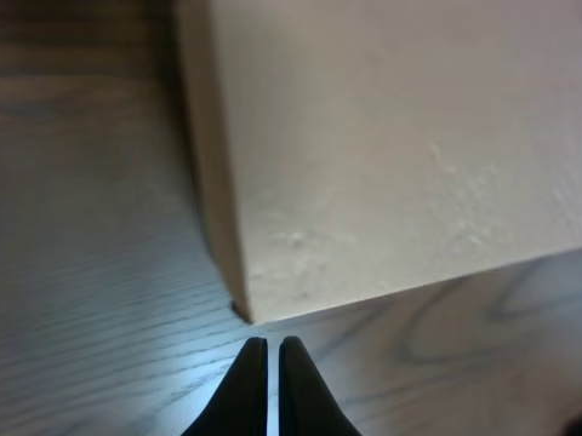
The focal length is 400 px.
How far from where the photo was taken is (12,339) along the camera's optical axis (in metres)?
0.214

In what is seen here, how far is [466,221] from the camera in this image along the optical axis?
181 millimetres

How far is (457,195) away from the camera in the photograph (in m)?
0.178

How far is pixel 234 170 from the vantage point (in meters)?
0.142

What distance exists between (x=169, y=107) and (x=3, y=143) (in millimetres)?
91

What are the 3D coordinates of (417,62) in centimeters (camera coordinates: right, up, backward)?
(5.2, 6.5, -16.6)

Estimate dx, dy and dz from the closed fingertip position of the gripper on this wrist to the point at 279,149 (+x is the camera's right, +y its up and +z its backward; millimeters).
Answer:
(1, 59, -52)

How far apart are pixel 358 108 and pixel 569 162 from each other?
12.2cm

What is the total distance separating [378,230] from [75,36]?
7.53 inches

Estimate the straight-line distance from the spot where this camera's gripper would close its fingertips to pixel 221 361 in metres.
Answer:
0.181

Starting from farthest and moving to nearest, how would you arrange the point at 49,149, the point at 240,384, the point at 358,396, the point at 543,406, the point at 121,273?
the point at 543,406 > the point at 358,396 > the point at 121,273 > the point at 49,149 > the point at 240,384

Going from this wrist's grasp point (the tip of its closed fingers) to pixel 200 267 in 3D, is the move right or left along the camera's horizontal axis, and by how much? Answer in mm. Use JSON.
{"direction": "left", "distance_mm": 52}

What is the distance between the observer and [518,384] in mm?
365

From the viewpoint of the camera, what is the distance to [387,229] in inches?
6.53

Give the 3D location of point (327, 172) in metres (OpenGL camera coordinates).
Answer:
(0.014, 0.018, -0.155)

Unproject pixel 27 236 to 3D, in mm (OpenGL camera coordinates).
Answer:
(-147, -10, -211)

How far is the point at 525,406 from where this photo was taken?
0.372 metres

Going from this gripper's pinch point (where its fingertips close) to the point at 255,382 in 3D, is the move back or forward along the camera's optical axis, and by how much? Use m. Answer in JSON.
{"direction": "back", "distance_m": 0.026}

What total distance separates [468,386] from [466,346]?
0.123ft

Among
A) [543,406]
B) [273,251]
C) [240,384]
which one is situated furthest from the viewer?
[543,406]

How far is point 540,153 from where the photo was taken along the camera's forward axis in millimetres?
194

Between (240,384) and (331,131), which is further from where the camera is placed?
(331,131)

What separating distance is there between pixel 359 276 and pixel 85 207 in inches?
6.29

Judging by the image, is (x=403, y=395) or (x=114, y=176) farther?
(x=403, y=395)

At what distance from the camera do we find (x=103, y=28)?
0.213 m

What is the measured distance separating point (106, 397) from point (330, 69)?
22.8 cm

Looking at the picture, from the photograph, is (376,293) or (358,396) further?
(358,396)
